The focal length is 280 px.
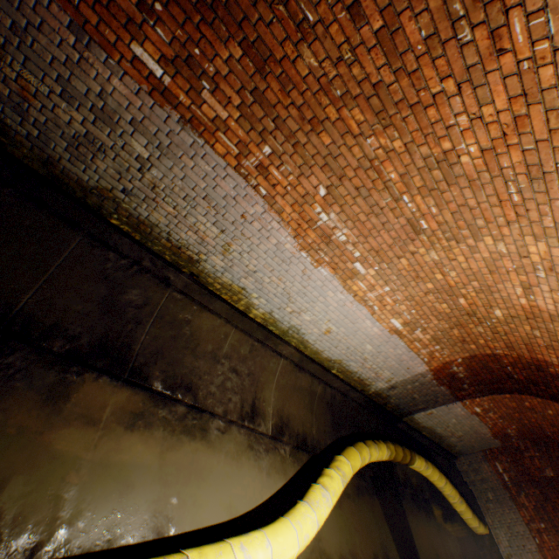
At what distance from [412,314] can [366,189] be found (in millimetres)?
2668

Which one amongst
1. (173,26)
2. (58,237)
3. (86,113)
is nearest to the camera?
(173,26)

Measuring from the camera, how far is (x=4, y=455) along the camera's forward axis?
2.31 meters

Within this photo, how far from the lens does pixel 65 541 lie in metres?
2.32

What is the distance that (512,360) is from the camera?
5465mm

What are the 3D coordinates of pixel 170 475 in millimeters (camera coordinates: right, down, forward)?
(-1247, 2249, 3205)

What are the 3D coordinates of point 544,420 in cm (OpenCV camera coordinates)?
(721, 384, 760)

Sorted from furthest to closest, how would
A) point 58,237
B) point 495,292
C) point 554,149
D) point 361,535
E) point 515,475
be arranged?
point 515,475
point 361,535
point 495,292
point 58,237
point 554,149

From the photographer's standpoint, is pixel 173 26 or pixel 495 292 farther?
pixel 495 292

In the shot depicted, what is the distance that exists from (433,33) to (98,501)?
15.4 feet

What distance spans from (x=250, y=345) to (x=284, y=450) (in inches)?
73.6

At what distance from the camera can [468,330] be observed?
505 cm

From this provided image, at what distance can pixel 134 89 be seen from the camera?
2652 mm

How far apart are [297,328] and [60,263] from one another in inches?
142

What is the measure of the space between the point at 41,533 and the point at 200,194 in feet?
11.2

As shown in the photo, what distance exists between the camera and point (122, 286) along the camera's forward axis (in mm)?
3662

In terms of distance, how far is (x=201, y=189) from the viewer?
3.33 meters

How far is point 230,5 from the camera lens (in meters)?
2.21

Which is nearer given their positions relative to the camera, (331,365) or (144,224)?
(144,224)

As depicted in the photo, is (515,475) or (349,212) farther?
(515,475)

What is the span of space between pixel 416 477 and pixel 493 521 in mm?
4186

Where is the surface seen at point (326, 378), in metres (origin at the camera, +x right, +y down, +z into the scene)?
(1.02, 2.17, 6.12)

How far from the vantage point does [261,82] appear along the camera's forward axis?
2.58 metres
